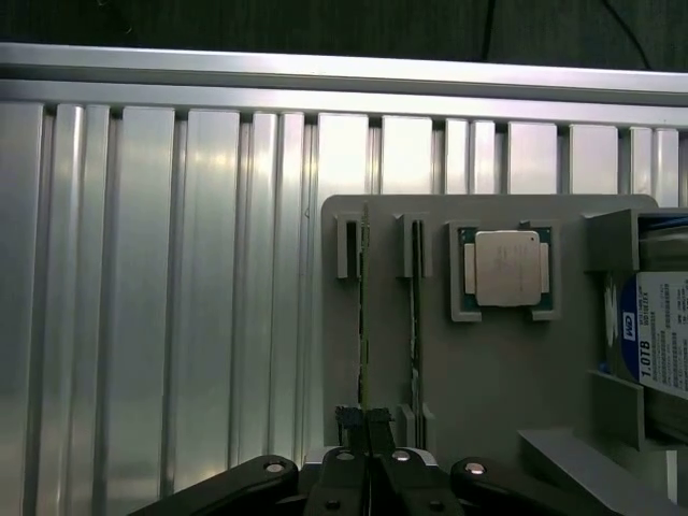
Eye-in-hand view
quick one: x, y, z of the square silver processor chip from the camera in cm? axes x right, y down, z forward.
Answer: (9.4, -0.4, 24.0)
in camera coordinates (x right, y down, z forward), what is the position of the blue label? use cm.
Answer: (15.6, 2.8, 23.0)
